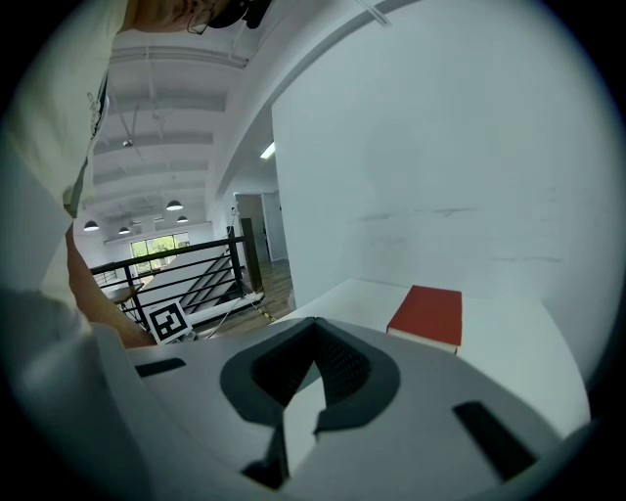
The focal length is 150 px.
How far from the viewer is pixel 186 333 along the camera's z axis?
0.179 m

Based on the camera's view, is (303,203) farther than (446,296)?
Yes

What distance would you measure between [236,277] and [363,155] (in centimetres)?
215.5

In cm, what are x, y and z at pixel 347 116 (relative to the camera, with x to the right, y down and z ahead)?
(15.4, -58.9, 52.5)

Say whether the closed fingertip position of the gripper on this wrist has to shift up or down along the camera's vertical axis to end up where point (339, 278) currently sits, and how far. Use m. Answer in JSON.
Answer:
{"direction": "down", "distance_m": 0.108}

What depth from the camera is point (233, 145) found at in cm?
155.4

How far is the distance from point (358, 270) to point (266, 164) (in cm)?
433.8

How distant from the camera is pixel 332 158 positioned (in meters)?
0.645

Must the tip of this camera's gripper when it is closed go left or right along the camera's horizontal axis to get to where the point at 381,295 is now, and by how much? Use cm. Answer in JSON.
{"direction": "right", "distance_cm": 26.0}

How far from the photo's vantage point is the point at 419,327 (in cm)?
27.0

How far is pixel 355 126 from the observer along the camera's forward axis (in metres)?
0.515

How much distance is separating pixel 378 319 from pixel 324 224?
1.737 feet

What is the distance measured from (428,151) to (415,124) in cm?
11.0

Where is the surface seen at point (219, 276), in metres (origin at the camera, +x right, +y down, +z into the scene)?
(-1.490, 0.451, 2.095)

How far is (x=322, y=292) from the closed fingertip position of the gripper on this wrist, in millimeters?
820

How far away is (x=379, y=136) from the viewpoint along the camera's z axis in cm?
46.2

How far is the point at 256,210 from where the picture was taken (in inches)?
165.69

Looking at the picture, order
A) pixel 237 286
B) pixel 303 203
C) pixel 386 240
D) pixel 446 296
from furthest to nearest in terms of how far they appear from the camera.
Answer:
pixel 237 286, pixel 303 203, pixel 386 240, pixel 446 296

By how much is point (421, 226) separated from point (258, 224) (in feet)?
14.431

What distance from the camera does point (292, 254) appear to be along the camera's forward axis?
105.5 centimetres

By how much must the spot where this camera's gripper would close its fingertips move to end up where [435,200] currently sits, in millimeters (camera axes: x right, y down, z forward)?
(402, -208, 278)

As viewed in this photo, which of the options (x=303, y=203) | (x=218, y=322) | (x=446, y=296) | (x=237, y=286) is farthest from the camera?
(x=237, y=286)

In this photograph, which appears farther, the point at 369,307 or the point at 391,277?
the point at 391,277

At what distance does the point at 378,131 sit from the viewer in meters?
0.457

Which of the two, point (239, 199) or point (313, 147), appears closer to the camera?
point (313, 147)

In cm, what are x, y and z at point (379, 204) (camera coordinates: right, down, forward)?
(25.6, -16.9, 53.8)

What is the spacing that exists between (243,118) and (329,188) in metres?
1.525
